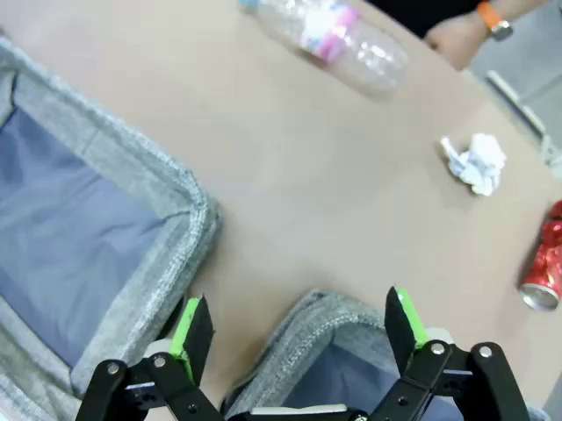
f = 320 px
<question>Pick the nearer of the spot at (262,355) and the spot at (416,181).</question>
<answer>the spot at (262,355)</answer>
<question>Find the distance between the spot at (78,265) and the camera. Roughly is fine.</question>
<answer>0.23 m</answer>
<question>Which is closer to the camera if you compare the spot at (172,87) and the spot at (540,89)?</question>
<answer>the spot at (172,87)</answer>
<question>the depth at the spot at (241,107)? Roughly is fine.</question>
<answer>0.26 m</answer>
